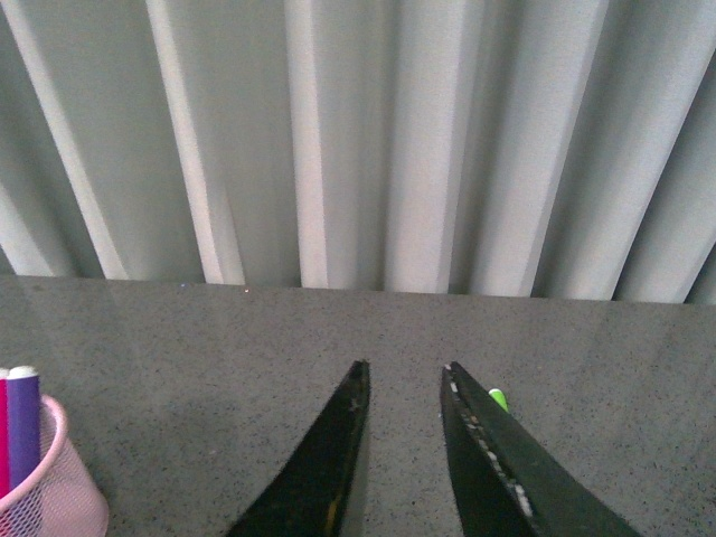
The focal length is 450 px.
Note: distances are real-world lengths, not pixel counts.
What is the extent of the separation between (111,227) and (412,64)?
0.383 metres

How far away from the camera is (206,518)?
0.311 meters

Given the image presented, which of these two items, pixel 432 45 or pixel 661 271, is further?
pixel 661 271

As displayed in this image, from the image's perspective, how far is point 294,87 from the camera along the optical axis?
0.429 meters

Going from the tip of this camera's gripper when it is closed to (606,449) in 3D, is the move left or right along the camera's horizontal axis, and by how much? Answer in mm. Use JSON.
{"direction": "right", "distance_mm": 196}

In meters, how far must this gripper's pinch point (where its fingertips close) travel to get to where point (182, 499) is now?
0.298

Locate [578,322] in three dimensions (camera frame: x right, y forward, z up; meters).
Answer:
(0.252, 0.508, -0.056)

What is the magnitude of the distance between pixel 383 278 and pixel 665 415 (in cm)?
33.8

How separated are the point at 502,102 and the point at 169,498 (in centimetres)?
47.0

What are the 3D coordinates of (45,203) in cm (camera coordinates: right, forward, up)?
(-38.2, 53.9, 8.6)

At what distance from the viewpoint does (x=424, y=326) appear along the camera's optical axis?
501 millimetres

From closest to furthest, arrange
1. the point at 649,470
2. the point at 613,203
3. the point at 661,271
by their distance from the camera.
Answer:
the point at 649,470
the point at 613,203
the point at 661,271

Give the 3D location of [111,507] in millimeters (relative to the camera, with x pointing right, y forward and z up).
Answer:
(-178, 318, -168)

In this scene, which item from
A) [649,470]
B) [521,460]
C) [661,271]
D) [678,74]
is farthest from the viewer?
[661,271]

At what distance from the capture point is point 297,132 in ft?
1.498

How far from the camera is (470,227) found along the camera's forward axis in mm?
551

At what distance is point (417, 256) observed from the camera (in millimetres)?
536

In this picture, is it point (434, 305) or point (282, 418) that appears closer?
point (282, 418)

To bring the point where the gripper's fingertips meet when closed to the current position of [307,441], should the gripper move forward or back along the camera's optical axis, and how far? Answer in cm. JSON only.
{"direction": "back", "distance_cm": 2.8}

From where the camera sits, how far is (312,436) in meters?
0.073

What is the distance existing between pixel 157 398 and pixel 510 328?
1.217 ft

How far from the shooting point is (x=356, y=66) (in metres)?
0.440

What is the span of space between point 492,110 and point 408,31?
12.4 centimetres

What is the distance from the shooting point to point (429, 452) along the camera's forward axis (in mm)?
356

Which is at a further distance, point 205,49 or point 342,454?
point 205,49

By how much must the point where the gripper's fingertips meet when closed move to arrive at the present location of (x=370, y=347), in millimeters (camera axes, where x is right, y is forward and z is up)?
(5, 369, -55)

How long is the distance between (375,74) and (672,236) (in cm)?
38.0
